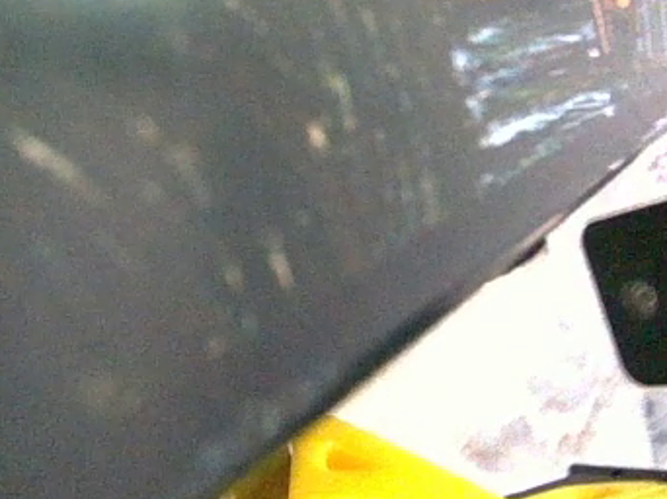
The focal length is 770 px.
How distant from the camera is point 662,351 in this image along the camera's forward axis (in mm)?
186

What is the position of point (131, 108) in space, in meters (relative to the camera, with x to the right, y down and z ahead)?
(-0.012, -0.008, 0.043)

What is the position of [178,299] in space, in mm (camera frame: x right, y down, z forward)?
(-10, 3, 49)

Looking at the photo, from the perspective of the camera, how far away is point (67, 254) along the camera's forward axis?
42 mm

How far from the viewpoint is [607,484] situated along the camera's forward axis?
165 millimetres

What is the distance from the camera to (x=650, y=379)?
0.624ft

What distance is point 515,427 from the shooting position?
1.066 ft

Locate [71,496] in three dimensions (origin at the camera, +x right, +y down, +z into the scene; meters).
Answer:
(-0.015, 0.014, 0.044)

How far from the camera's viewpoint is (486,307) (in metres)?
0.307

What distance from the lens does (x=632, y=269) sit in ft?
0.620

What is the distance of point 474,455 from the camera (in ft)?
0.935

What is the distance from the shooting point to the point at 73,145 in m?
0.041
